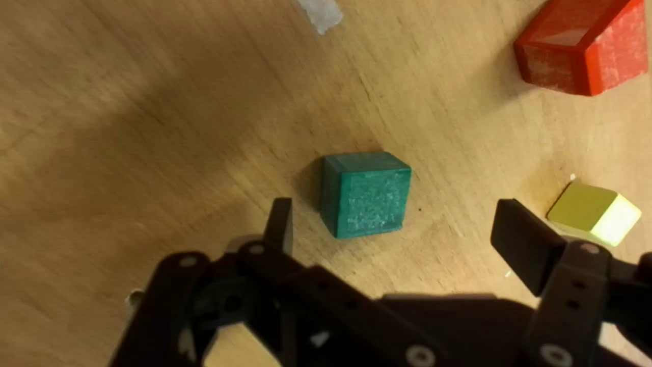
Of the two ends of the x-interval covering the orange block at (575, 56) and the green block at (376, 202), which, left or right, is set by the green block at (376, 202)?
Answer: left
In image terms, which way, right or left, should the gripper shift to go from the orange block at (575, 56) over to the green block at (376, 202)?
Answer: left
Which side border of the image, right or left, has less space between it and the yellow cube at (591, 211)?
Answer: right
